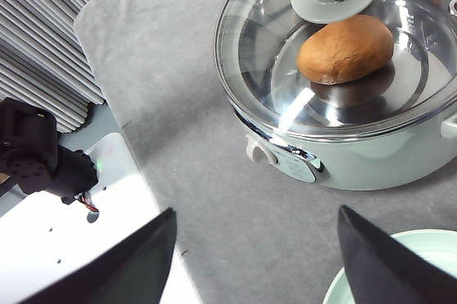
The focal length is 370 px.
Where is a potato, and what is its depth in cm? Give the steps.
Location: (352, 46)
Edge pixels: (297, 66), (392, 35)
Apparent size = sqrt((392 - 297)^2 + (66 - 35)^2) = 100 px
Real size ≈ 9.3 cm
Distance from the camera = focal length * real size / apparent size = 370 * 9.3 / 100 = 34.4 cm
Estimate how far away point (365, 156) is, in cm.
28.5
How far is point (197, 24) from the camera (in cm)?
58.3
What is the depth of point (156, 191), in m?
0.474
